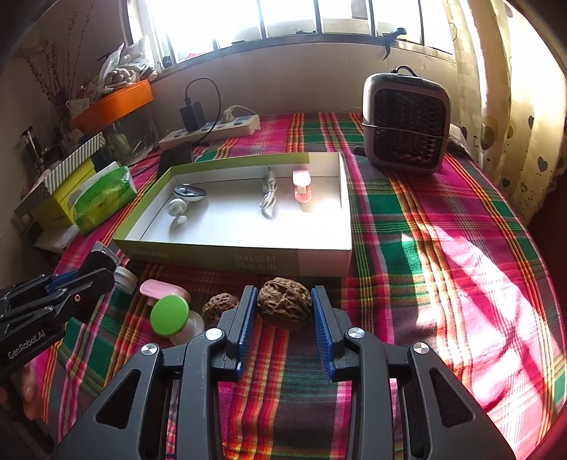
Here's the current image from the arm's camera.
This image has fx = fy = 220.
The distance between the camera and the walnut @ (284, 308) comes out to 105 mm.
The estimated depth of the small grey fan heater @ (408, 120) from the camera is 204 mm.
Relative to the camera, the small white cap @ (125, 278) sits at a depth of 171 mm.
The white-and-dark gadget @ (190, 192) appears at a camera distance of 255 mm.
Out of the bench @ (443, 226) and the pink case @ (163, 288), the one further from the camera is the bench.
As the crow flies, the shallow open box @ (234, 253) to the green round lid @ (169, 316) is 69 mm.
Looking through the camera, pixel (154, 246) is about 179 mm away.
